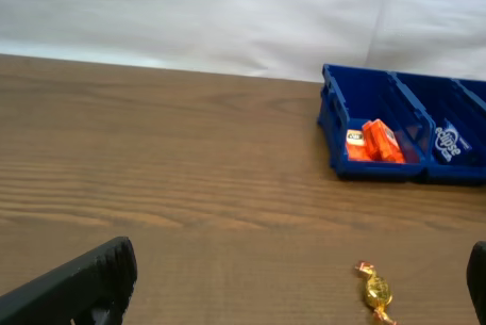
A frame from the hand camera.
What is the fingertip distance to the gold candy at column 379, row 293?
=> Distance is 20.5 cm.
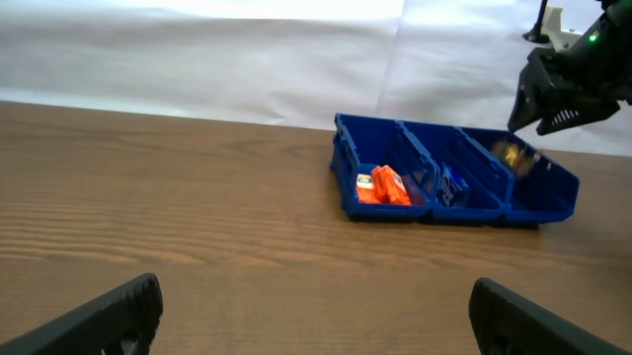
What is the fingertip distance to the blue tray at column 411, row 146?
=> Distance is 36.0 cm.
